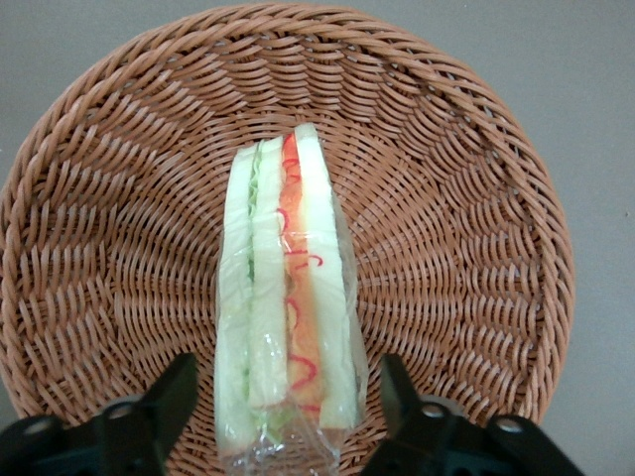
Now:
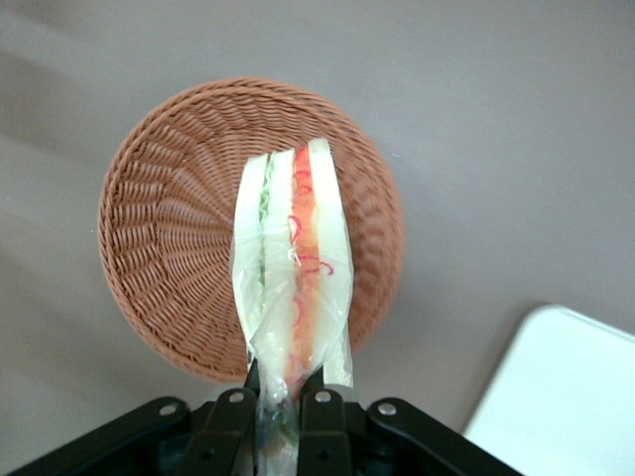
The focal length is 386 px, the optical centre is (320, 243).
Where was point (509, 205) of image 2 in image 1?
out of view
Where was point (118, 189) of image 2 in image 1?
[47, 174]
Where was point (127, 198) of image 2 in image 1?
[63, 193]
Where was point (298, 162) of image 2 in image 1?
moved
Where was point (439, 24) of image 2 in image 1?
out of view
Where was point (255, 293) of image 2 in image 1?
moved
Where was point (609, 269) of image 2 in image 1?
out of view
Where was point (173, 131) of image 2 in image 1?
[176, 84]
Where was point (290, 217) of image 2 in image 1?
moved
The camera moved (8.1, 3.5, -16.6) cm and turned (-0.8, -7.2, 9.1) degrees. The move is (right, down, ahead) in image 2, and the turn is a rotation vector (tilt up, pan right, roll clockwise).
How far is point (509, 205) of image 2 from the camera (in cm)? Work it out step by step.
Match in image 1: out of view, so can't triangulate
Depth by eye ≈ 38.4 cm
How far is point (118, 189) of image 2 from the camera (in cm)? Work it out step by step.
Match in image 1: (47, 174)
Lens distortion: small
Corrected for the turn = (47, 174) rotated by (0.8, 7.2, -9.1) degrees = (107, 211)
Disparity in y = 211 − 189 = 22 px
Pixels from centre = 211 − 243 = -32 px
Depth = (focal length × move down − pixels from centre × move ahead) / disparity = (386 × 3.5 − (-32) × (-16.6)) / 22 = (1351 − 531.2) / 22 = 819.8 / 22 = 37.3 cm
